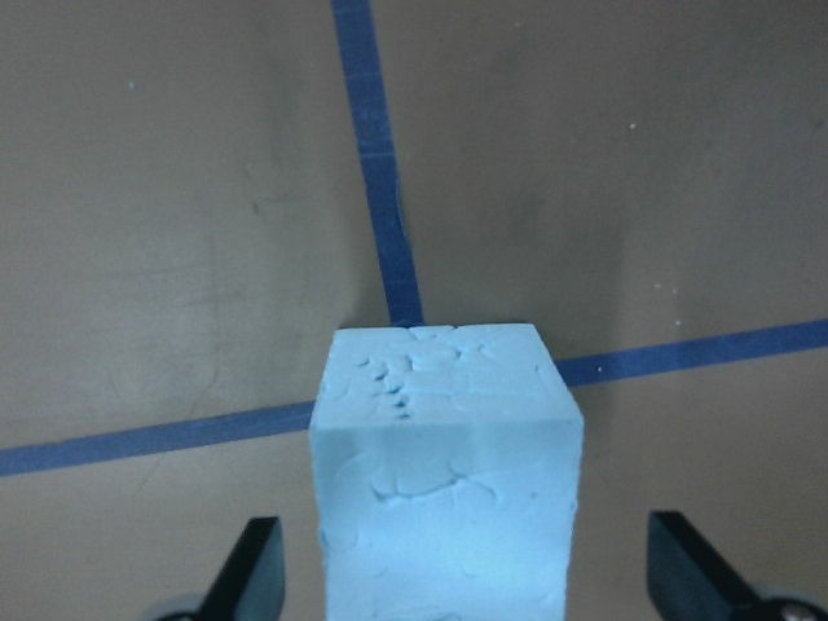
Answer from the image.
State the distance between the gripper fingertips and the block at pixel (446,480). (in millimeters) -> 34
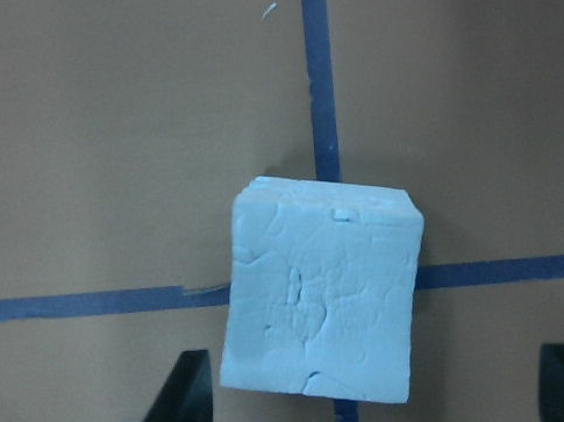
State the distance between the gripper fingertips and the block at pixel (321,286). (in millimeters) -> 28
